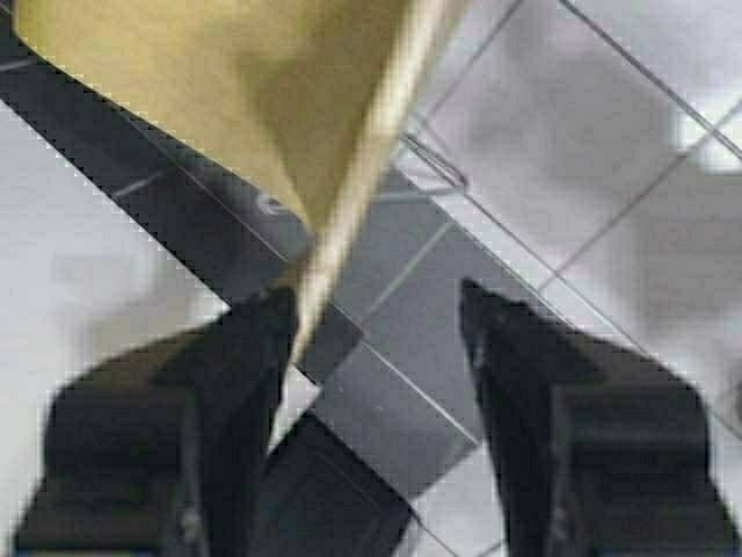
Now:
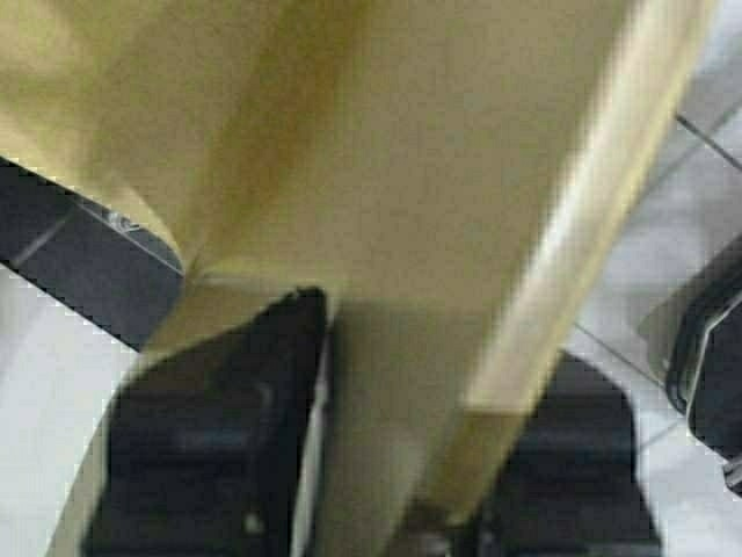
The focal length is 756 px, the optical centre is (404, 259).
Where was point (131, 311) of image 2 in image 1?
[247, 283]
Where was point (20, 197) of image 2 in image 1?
[171, 182]
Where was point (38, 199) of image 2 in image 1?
[186, 185]
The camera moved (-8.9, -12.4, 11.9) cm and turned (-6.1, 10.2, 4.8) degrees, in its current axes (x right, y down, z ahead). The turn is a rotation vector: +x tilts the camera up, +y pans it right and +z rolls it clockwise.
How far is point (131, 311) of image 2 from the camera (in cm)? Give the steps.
Same point in image 1: (247, 283)
Lens distortion: small
With the camera's turn undone = (247, 283) rotated by (6.1, -10.2, -4.8) degrees = (99, 221)
Parallax in y = 221 - 311 = -90 px
Pixels from centre = 221 - 259 = -38 px
Depth = (focal length * move down - pixels from centre * move ahead) / parallax = (756 * (-12.4) - (-38) * 11.9) / (-90) = (-9374.4 - (-452.2)) / (-90) = -8922.2 / (-90) = 99.1 cm
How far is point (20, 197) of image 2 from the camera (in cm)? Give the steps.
Same point in image 1: (171, 182)
Lens distortion: small
With the camera's turn undone = (171, 182) rotated by (6.1, -10.2, -4.8) degrees = (-2, 118)
Parallax in y = 118 - 197 = -79 px
Pixels from centre = 118 - 259 = -141 px
Depth = (focal length * move down - pixels from centre * move ahead) / parallax = (756 * (-12.4) - (-141) * 11.9) / (-79) = (-9374.4 - (-1677.9)) / (-79) = -7696.5 / (-79) = 97.4 cm
